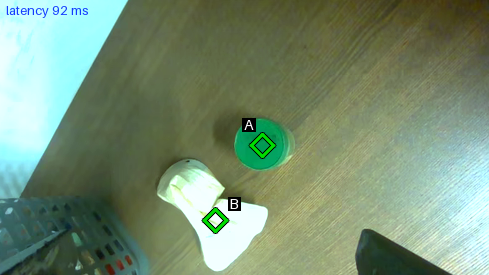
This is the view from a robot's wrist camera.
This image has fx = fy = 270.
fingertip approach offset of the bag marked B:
24 cm.
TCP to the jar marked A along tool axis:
24 cm.
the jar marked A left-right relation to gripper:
Right.
